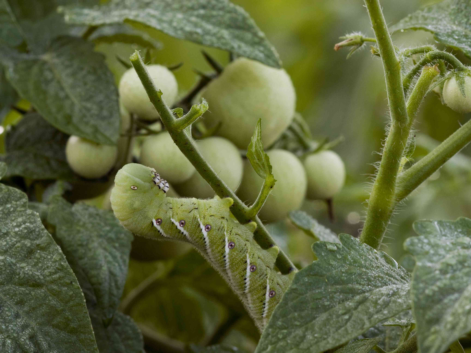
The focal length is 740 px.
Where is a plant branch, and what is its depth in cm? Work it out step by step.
Pixel: (203, 163)
Edge pixels: (130, 56), (288, 273)
Size in pixels = sqrt((288 - 130)^2 + (273 - 56)^2) = 268 px
Actual size: about 6.7 cm
Distance from the camera = focal length * actual size / size in pixels = 740 * 6.7 / 268 = 18.5 cm
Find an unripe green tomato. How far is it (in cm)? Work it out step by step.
Pixel: (250, 102)
Edge pixels: (209, 105), (295, 98)
Size in pixels = sqrt((295 - 209)^2 + (105 - 98)^2) = 86 px
Actual size: about 3.3 cm
Distance from the camera = focal length * actual size / size in pixels = 740 * 3.3 / 86 = 28.4 cm
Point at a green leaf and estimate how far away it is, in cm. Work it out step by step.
Pixel: (98, 269)
Edge pixels: (76, 203), (125, 352)
Size in pixels = sqrt((125 - 76)^2 + (352 - 203)^2) = 157 px
Actual size: about 4.8 cm
Distance from the camera = focal length * actual size / size in pixels = 740 * 4.8 / 157 = 22.6 cm
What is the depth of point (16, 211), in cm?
20.1
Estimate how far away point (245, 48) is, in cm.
24.8
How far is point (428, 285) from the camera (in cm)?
15.8
